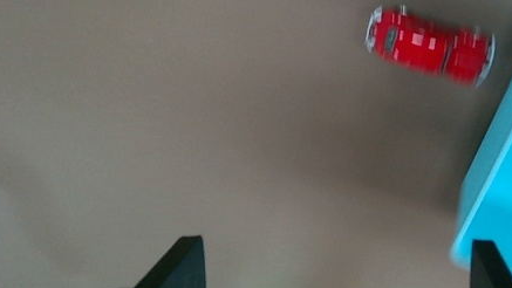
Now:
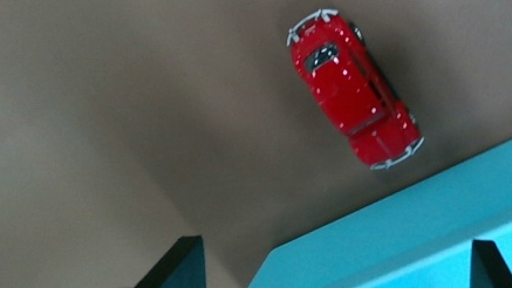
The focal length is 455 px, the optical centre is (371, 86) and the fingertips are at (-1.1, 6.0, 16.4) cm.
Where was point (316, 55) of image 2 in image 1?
[388, 39]
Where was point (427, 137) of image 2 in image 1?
[497, 33]
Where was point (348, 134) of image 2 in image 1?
[441, 74]
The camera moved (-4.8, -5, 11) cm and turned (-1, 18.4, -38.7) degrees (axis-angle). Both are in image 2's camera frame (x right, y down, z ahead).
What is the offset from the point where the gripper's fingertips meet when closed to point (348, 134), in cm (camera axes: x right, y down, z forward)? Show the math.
In image 1: (441, 74)
Lens distortion: small
With the camera's turn undone = (441, 74) rotated by (1, -18.4, 38.7) degrees = (299, 65)
Shift in y = 65 - 134 = -69 px
Pixels from centre = 65 - 86 = -21 px
Depth = (focal length · move down - pixels from centre · move ahead) / shift = (455 · (-5) - (-21) · 11) / (-69) = (-2275 - (-231)) / (-69) = -2044 / (-69) = 29.6 cm
Right of the camera = (x - centre x) · depth / focal length = (348 - 371) · 29.6 / 455 = -1.5 cm
Down from the camera = (y - centre y) · depth / focal length = (134 - 86) · 29.6 / 455 = 3.1 cm
From the fingertips = (right, down, depth) - fingertips = (-1.5, 3.1, 29.6) - (-1.1, 6.0, 16.4) = (-0.4, -2.9, 13.2) cm
Between the fingers? no
